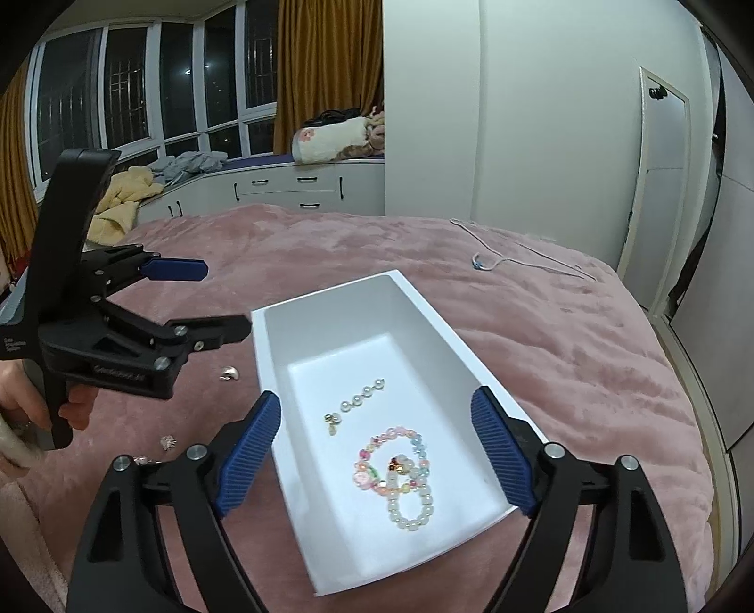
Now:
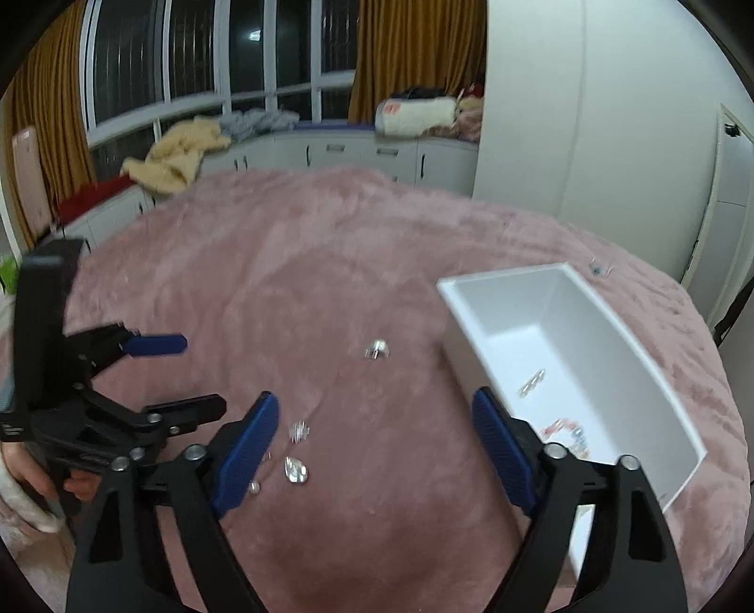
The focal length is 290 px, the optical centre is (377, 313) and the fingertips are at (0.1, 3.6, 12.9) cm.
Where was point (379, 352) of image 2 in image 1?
[230, 376]
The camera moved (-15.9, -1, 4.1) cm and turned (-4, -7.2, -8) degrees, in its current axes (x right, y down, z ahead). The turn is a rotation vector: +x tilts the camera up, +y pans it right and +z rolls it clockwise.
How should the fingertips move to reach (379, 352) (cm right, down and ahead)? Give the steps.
Match in image 1: (230, 376)
Lens distortion: too large to triangulate
Depth: about 32.9 cm
Right of the camera = (x - centre x) * depth / focal length = (379 - 377) * 32.9 / 290 = 0.2 cm
Down from the camera = (y - centre y) * depth / focal length = (352 - 313) * 32.9 / 290 = 4.4 cm
From the fingertips = (right, down, depth) - fingertips = (0.2, 4.4, 32.9) - (0.1, 3.6, 12.9) = (0.1, 0.8, 20.0) cm
Between the fingers? no
